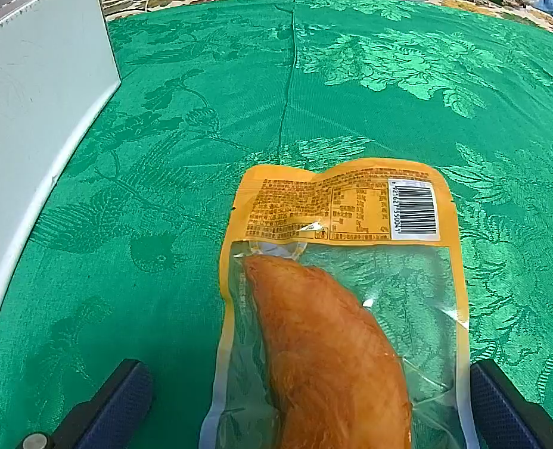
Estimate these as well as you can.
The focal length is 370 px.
### I want to know how far the surface at (228, 123) is from the camera. Use a full sentence.
The camera is separated from the surface at (228, 123) by 205 millimeters.

### Which is closer: the surface at (286, 268), the surface at (37, 284)? Use a full sentence.
Looking at the surface at (286, 268) and the surface at (37, 284), what sits nearer the lens is the surface at (286, 268).

### Say the depth of the surface at (550, 242). Use a full sentence.
In this image, the depth of the surface at (550, 242) is roughly 136 millimeters.

### Distance of the surface at (166, 240) from the lens? Use a full sentence.
The distance from the camera to the surface at (166, 240) is 151 millimeters.

### Along the viewing direction, how far away is the surface at (90, 149)? Use a full sentence.
From where the picture was taken, the surface at (90, 149) is about 205 millimeters away.

### Please determine how far apart the surface at (550, 242) and the surface at (536, 305) are. Use a full sentence.
The 3D distance between the surface at (550, 242) and the surface at (536, 305) comes to 40 millimeters.

### How far into the scene is the surface at (536, 305), counting from the camera? Tell me briefly.
The depth of the surface at (536, 305) is 117 millimeters.

